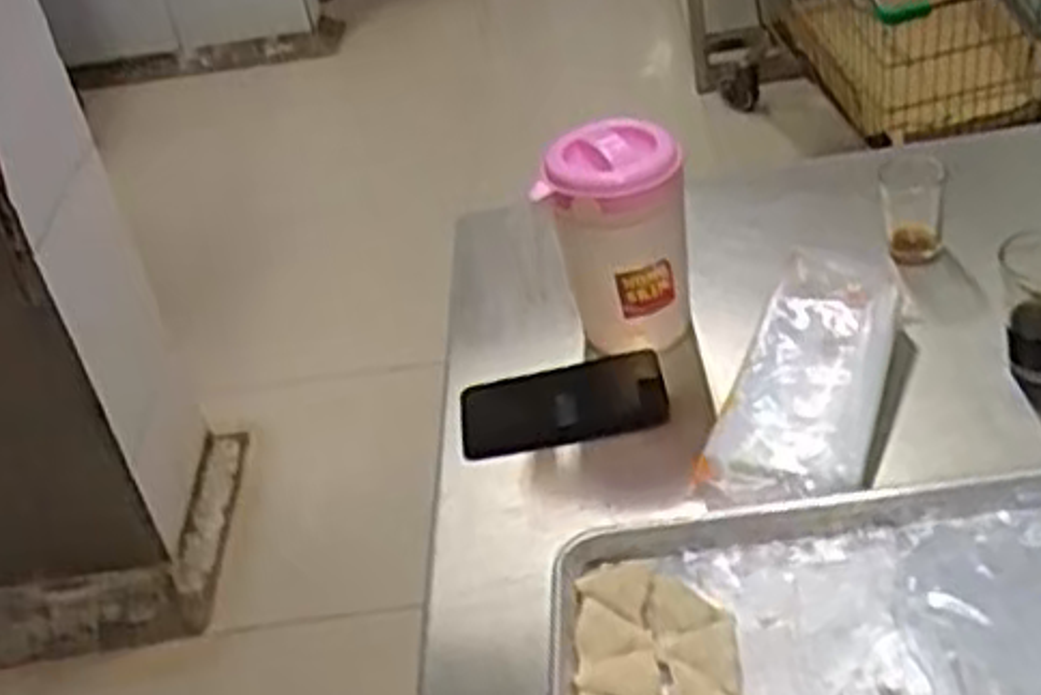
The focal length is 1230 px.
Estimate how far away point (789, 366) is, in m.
0.96
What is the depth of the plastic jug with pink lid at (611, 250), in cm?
104.2
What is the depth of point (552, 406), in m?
1.03
